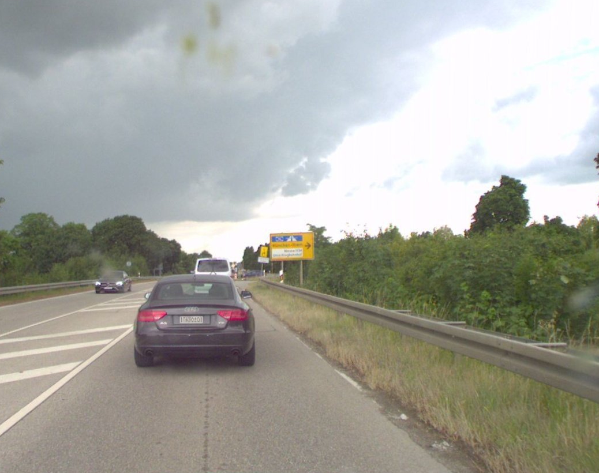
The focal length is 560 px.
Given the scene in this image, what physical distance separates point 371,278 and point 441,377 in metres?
12.2

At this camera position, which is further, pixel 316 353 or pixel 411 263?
pixel 411 263

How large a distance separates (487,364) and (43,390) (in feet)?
16.9

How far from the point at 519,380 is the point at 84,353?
6833 mm

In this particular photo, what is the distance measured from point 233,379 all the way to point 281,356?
6.90 feet

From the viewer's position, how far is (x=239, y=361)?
324 inches

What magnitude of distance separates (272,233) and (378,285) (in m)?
14.4

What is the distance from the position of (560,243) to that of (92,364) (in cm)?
2607

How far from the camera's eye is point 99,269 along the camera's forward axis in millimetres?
52896

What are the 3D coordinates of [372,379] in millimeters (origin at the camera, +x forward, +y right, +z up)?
(7110, 837, -1753)

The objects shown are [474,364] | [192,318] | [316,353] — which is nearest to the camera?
[474,364]

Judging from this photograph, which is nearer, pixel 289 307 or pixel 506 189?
pixel 289 307

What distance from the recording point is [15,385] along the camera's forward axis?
21.7ft

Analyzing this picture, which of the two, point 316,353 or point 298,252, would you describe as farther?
point 298,252

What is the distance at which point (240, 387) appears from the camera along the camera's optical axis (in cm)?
682

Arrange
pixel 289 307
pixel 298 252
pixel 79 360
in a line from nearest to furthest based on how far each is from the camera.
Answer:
pixel 79 360
pixel 289 307
pixel 298 252

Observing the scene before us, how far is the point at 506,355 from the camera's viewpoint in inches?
221

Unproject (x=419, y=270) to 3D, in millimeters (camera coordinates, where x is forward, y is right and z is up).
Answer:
(36463, 7030, -2201)

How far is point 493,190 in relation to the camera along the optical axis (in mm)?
40037

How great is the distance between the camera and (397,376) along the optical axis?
6.93 m

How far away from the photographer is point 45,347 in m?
9.87

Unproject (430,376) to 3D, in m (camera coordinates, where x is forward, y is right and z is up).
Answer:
(6.57, 1.40, -1.57)

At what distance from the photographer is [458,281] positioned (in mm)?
11009
